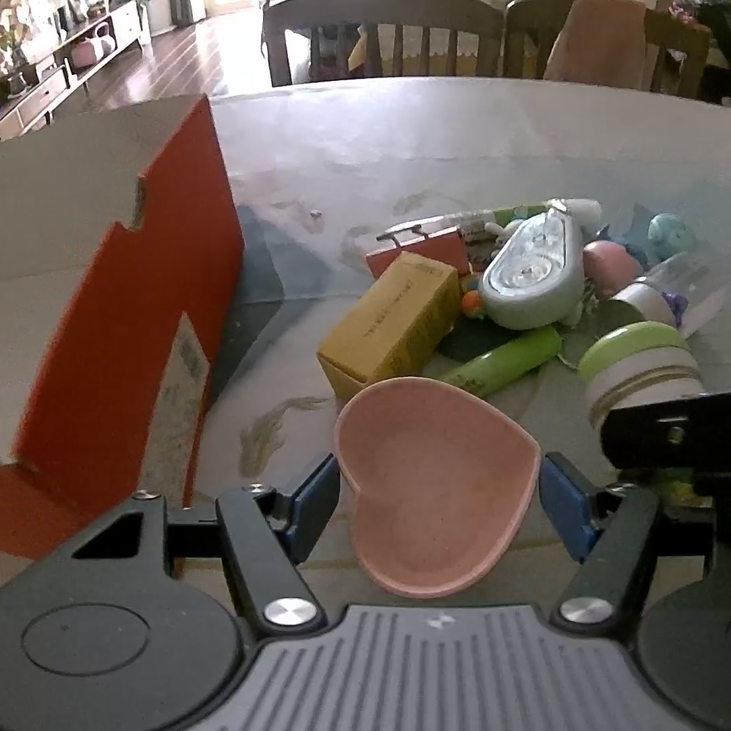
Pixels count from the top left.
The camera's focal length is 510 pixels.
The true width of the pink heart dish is 62 mm.
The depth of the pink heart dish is 157 mm.
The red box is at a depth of 155 mm.
